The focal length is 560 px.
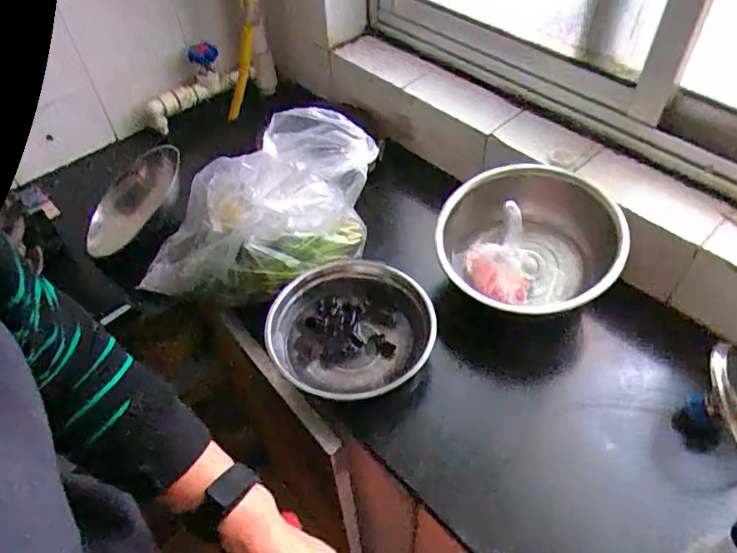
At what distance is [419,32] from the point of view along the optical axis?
3.475 ft

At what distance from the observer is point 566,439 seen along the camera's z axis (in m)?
0.79

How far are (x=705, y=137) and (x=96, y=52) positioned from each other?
103.6 cm

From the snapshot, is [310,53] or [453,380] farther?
[310,53]

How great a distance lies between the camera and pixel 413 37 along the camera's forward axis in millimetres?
1077

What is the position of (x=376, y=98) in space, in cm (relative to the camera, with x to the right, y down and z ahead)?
(1.6, -35.5, 110.6)

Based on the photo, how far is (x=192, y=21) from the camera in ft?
3.60

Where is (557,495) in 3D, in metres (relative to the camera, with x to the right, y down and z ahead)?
(0.267, 0.310, 0.785)

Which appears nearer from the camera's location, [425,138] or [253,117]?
[425,138]

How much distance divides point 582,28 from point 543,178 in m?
0.21

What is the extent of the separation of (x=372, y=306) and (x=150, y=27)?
686mm

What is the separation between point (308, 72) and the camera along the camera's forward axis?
1.21m

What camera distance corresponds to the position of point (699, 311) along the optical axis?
78.4 cm

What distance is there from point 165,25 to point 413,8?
1.515 ft

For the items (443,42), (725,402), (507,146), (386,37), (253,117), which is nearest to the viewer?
(725,402)

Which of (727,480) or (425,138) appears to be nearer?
(727,480)

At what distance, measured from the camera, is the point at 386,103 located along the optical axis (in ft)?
3.57

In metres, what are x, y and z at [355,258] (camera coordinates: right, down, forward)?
(-0.020, -0.028, 0.858)

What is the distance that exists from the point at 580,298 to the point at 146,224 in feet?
2.30

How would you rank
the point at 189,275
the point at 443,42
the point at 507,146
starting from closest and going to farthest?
1. the point at 189,275
2. the point at 507,146
3. the point at 443,42

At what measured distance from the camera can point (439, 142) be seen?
1.03m

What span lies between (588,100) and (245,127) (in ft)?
2.61

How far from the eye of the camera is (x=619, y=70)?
32.22 inches
